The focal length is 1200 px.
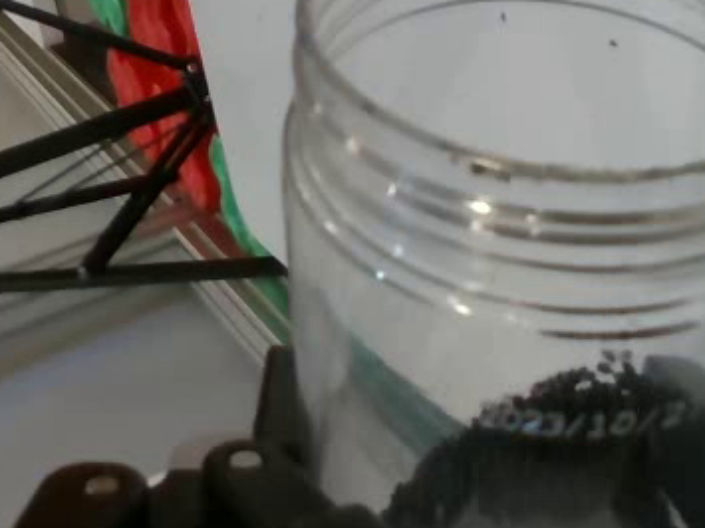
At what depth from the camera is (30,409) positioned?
3.548 ft

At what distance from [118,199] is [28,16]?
39.5 cm

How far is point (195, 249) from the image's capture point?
3.791 ft

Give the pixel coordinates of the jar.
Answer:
(557, 251)

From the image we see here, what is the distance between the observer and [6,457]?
40.39 inches

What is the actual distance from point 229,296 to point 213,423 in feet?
0.396

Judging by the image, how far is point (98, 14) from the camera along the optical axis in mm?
1278

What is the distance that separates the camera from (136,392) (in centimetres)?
108.6

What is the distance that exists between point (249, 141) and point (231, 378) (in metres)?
0.340

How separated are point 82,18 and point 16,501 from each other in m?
0.597

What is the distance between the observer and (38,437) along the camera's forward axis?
1046 mm

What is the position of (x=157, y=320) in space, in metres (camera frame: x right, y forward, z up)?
(-0.192, 1.181, -0.057)

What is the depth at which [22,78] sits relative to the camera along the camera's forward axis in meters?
1.771

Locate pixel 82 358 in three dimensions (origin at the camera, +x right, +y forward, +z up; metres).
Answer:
(-0.259, 1.144, -0.091)

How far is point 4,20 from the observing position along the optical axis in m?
1.924
